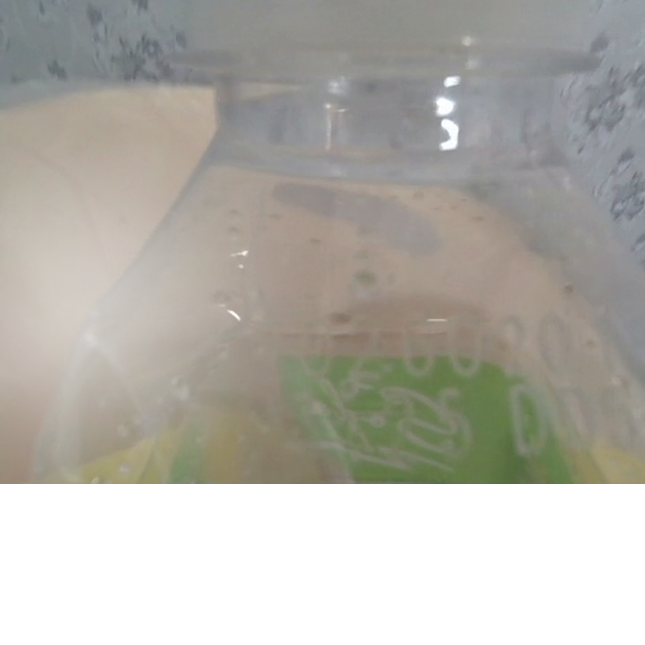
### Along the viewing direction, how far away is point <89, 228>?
0.23m or so.

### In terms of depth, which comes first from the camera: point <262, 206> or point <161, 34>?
That would be point <262, 206>.

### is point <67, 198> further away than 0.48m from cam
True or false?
false

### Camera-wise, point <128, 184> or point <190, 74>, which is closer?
Point <128, 184>, it seems.

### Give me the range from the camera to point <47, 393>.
I'd estimate 0.26m.

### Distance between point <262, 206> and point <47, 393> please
Straight line: 0.13m.

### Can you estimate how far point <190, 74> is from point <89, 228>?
I get 0.16m.

